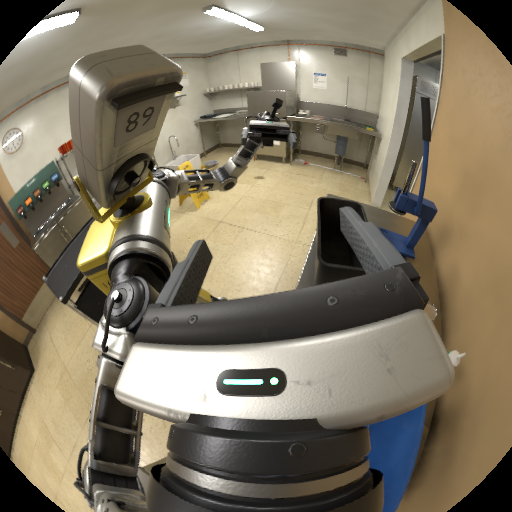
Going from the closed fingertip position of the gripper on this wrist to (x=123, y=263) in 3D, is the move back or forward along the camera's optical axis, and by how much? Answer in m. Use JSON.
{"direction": "forward", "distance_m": 0.095}

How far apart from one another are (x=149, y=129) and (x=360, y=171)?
3.800 m

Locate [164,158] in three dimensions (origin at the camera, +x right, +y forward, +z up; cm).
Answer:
(-165.4, 289.8, 176.2)

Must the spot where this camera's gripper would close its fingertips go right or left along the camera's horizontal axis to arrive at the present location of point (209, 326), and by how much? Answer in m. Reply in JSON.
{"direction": "left", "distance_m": 0.029}

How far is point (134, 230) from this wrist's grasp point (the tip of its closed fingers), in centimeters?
25.9

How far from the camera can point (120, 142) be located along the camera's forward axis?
0.166m

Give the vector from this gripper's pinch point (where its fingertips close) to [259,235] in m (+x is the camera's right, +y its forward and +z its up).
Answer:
(0.025, 1.879, 0.199)

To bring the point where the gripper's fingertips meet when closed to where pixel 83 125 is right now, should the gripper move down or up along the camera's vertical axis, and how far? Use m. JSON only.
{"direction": "up", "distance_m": 0.131}

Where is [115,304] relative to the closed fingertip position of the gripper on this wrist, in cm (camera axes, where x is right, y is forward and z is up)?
(-20.0, 5.2, -8.2)

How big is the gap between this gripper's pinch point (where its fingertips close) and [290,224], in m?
2.026

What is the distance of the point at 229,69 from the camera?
256.9cm

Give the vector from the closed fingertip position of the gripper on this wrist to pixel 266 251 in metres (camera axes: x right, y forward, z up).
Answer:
(0.090, 1.729, 0.026)

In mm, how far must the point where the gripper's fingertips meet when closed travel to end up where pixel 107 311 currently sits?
219

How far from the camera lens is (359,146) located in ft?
9.432

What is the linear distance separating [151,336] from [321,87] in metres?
3.954

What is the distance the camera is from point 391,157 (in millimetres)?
1712

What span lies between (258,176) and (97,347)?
3.095m

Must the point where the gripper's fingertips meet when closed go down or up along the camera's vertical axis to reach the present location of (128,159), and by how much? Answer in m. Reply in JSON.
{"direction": "up", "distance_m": 0.125}

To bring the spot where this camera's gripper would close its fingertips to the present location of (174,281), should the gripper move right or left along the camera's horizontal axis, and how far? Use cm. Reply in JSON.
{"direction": "left", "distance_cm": 6.5}

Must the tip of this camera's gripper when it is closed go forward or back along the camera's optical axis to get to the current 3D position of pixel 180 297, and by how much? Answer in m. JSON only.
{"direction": "back", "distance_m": 0.043}
